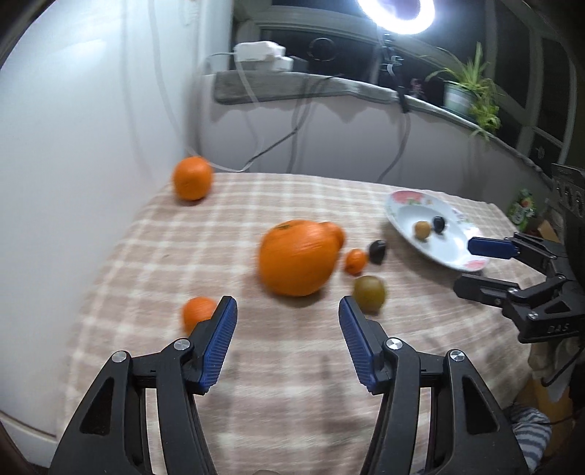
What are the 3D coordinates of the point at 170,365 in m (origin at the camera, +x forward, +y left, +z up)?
(0.062, 0.041, -0.043)

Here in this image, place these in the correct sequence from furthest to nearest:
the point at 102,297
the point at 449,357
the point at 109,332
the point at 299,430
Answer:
1. the point at 102,297
2. the point at 109,332
3. the point at 299,430
4. the point at 449,357

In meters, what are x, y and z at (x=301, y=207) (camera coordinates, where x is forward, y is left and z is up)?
(0.319, -0.019, 0.051)

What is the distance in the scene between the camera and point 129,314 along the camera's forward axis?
16.3 cm

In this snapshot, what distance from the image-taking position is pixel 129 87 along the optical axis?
0.192 meters

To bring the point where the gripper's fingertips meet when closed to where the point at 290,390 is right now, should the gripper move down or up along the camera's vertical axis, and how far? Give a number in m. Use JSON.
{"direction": "down", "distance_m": 0.070}

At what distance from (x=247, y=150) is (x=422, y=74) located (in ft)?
2.112

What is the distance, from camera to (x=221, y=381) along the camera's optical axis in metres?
0.136

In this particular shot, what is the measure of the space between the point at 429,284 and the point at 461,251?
0.106 metres

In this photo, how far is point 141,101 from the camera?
232mm

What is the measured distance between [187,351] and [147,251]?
206 mm

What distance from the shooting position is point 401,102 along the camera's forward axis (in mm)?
412

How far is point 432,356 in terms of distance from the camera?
69 mm

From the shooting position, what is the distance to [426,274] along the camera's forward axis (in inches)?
9.17

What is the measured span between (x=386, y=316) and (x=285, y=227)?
0.412 feet

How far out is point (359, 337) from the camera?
85 millimetres

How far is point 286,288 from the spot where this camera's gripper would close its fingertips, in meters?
0.053

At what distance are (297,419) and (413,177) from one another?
65.8 cm

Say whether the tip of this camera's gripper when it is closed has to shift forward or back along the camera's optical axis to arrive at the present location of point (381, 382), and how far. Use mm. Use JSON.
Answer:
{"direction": "back", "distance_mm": 69}

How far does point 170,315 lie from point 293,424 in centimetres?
13.4

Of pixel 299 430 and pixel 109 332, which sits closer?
pixel 299 430

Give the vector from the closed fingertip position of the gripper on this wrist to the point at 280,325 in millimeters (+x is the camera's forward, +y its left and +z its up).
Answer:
(48, 6, -34)

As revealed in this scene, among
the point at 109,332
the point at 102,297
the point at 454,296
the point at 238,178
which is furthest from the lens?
the point at 238,178

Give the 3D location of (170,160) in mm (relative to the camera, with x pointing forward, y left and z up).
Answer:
(377, 231, 161)

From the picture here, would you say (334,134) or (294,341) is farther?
(334,134)

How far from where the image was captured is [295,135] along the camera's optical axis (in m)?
0.503

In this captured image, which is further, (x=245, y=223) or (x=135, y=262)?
(x=245, y=223)
